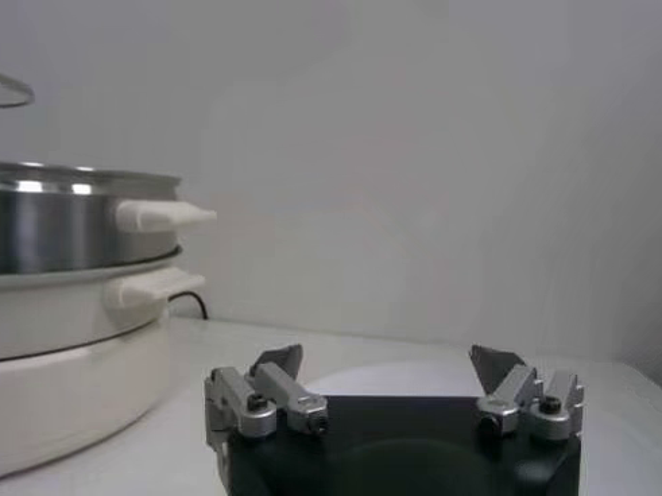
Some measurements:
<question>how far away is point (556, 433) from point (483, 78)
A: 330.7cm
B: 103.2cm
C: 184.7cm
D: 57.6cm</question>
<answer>D</answer>
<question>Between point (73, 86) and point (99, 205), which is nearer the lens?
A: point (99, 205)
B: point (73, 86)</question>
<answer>A</answer>
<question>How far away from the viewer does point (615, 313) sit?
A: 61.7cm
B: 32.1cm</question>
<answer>A</answer>
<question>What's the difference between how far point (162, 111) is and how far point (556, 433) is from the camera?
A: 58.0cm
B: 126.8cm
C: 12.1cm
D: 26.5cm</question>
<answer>A</answer>
